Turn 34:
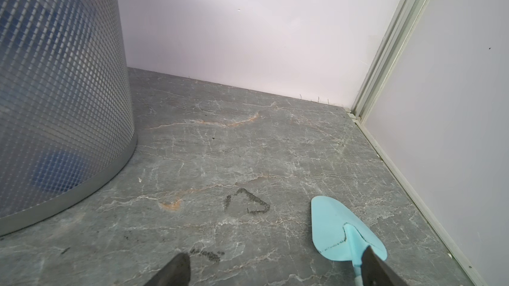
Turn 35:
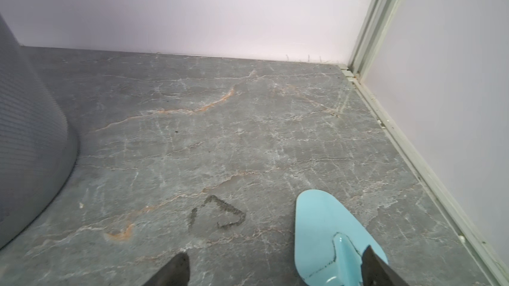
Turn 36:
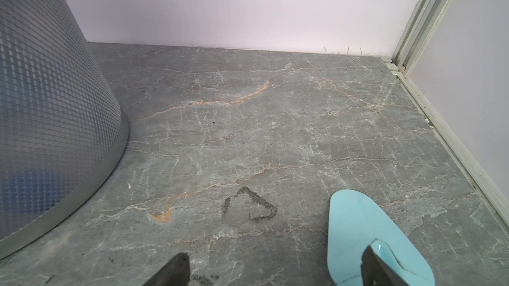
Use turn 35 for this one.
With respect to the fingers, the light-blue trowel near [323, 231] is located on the right.
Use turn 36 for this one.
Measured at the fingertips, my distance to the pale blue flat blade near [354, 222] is 9.6 centimetres.
